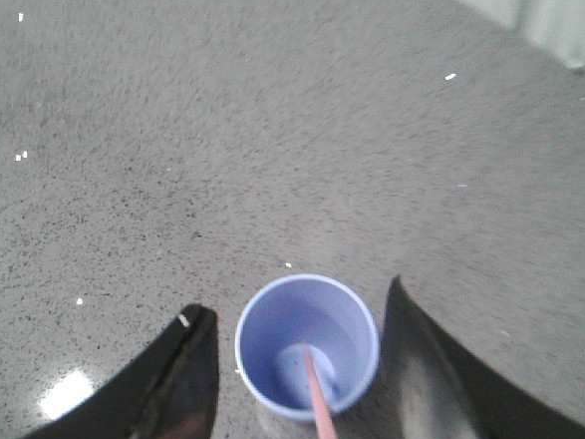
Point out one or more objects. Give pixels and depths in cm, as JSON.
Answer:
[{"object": "cup", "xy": [273, 332], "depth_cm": 32.9}, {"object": "chopstick", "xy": [318, 394], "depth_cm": 25.8}]

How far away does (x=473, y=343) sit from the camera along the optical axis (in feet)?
1.25

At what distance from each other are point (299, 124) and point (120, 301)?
0.754 feet

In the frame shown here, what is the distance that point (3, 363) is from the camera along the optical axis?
0.36 m

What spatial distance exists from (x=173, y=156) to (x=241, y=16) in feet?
0.66

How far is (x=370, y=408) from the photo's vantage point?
35.7cm

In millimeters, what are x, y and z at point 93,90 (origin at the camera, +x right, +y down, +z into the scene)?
(-201, -130, 493)

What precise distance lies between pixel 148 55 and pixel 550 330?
45.5 cm

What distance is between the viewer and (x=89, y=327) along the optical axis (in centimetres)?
37.9

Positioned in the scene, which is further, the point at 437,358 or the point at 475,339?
the point at 475,339

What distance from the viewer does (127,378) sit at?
82mm

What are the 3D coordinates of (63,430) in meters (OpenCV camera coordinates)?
(-0.031, 0.029, 0.068)

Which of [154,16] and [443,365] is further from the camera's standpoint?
[154,16]

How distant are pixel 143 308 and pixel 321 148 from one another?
0.21 meters

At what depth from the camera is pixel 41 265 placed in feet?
1.32

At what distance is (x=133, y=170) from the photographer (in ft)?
1.47

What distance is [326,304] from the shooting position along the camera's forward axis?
1.012 ft

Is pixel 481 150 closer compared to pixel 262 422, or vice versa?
pixel 262 422
